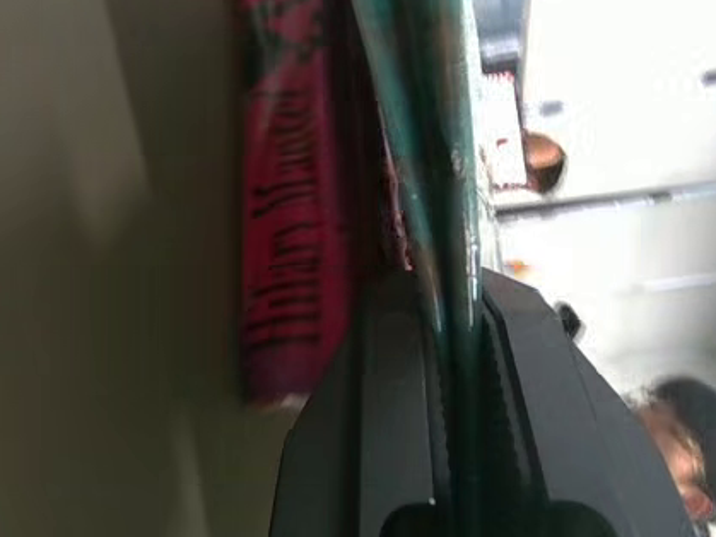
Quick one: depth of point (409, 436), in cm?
6.6 cm.
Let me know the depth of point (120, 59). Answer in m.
0.111 m.
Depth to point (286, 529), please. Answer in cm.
6.3 cm.
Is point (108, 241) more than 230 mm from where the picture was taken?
No.
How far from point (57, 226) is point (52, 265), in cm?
0.5 cm.
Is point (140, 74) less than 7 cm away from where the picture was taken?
No.
